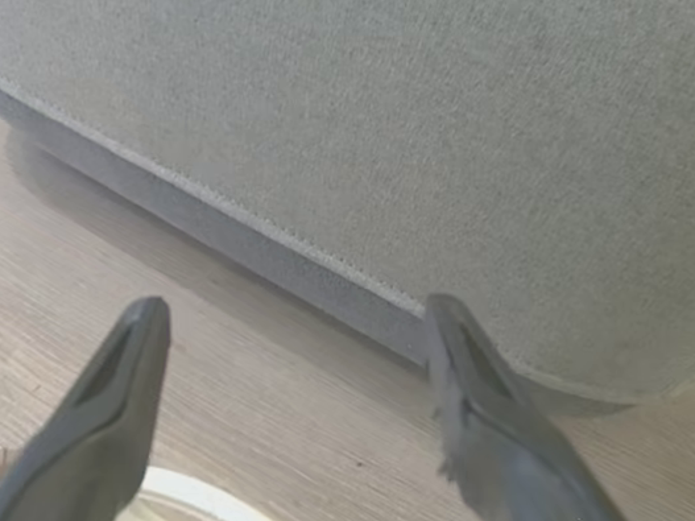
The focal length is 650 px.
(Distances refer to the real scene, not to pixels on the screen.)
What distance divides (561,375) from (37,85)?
1.153 feet

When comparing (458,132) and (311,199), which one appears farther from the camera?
(311,199)

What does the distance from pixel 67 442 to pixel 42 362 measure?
0.383 m

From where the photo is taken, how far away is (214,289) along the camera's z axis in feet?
1.589

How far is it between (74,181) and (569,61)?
0.421 metres

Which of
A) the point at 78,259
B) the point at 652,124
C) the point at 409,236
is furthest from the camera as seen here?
the point at 78,259

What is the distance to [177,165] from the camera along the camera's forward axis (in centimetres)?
37.5

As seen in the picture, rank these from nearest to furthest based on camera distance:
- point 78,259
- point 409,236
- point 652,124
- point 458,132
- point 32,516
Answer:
point 32,516 < point 652,124 < point 458,132 < point 409,236 < point 78,259

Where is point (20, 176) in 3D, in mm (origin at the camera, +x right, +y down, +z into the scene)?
(-272, -70, 520)

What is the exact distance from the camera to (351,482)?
0.410 metres

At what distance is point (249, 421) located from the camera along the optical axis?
0.422 meters

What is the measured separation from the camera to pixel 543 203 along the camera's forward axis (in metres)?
0.278

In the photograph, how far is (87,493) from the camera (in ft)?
0.243

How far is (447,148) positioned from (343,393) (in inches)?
8.76

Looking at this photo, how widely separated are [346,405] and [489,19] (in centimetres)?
28.1

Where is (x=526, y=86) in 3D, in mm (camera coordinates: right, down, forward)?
(69, -68, 253)

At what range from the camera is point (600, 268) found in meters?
0.286

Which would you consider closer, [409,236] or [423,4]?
[423,4]

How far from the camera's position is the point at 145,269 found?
0.484m

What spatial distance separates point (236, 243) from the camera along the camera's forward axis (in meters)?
0.412

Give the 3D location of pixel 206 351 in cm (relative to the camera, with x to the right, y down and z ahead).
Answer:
(-9.9, 6.3, 44.9)

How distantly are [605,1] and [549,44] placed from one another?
2.3cm

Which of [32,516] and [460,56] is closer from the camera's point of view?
[32,516]
